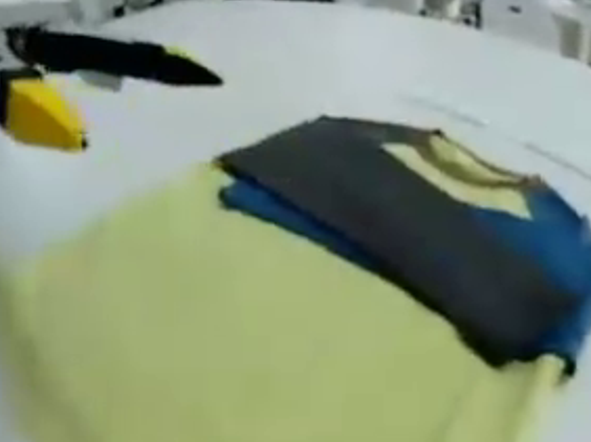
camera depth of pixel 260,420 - 20.3 cm
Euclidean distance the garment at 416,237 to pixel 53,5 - 29.1 cm
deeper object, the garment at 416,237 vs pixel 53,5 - the garment at 416,237
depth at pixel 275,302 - 26.8 cm
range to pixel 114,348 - 24.3 cm
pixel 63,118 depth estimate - 17.2 cm
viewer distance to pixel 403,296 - 26.6 cm
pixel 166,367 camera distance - 23.2 cm
